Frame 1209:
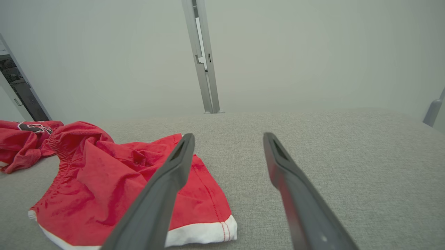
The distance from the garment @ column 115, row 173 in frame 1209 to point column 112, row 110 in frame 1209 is 0.83 metres.
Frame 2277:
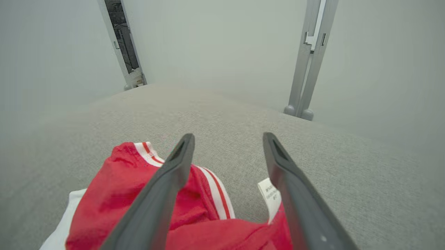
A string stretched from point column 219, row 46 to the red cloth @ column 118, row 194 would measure 0.70 metres.
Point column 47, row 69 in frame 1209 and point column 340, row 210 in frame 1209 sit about 1.28 metres from each other.
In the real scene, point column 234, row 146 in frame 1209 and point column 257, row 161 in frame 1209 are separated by 0.06 metres, point to point.
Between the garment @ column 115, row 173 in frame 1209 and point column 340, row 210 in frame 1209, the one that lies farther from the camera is the garment @ column 115, row 173 in frame 1209.
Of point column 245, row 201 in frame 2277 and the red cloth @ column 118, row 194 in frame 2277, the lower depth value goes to the red cloth @ column 118, row 194 in frame 2277.
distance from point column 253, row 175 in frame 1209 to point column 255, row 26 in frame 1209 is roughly 0.60 metres
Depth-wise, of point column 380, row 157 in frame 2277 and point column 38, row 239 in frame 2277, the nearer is point column 38, row 239 in frame 2277.
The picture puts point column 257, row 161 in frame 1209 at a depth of 0.29 metres.
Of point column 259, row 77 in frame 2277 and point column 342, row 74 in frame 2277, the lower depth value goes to point column 342, row 74 in frame 2277.
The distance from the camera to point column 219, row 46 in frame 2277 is 0.73 metres.
